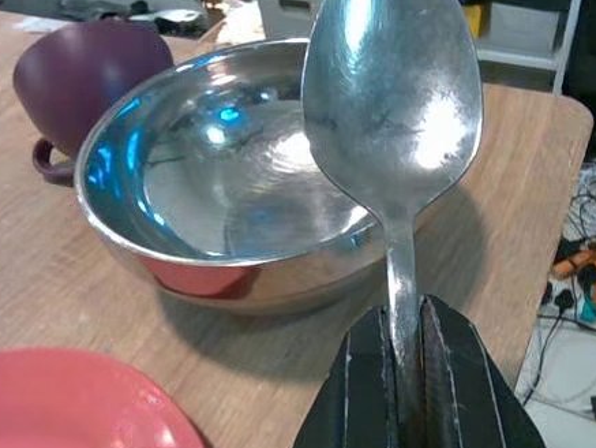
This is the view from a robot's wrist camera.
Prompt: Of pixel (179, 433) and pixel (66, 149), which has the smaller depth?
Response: pixel (179, 433)

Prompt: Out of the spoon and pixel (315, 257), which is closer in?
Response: the spoon

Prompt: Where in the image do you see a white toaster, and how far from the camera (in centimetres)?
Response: I can't tell, because I don't see any white toaster.

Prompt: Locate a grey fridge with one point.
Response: I'd need a view that shows the grey fridge, and this one doesn't.

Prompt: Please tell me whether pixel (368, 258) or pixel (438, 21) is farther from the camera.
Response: pixel (368, 258)

